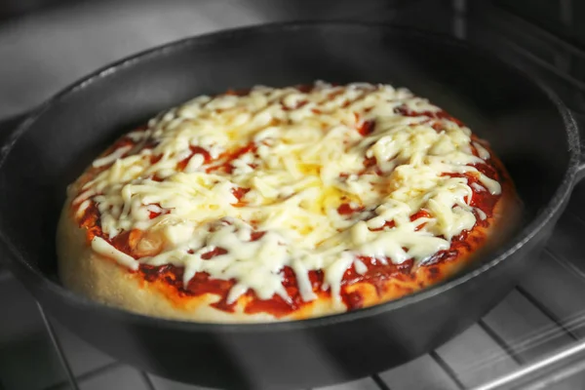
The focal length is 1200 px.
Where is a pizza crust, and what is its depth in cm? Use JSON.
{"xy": [174, 306], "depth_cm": 52.9}
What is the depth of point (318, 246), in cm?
54.7
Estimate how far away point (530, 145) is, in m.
0.627
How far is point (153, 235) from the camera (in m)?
0.554
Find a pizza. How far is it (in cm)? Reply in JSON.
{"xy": [283, 207], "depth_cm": 56.1}
